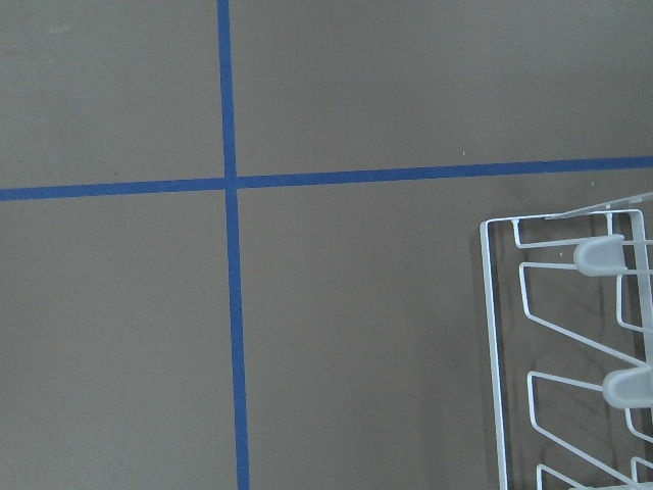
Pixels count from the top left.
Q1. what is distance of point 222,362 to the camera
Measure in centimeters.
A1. 39.7 centimeters.

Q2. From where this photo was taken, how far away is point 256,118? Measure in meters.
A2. Its depth is about 0.407 meters.

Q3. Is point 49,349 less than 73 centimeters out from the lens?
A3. Yes

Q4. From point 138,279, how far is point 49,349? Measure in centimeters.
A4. I'd say 9.5 centimeters.

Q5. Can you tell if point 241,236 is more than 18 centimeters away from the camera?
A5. Yes

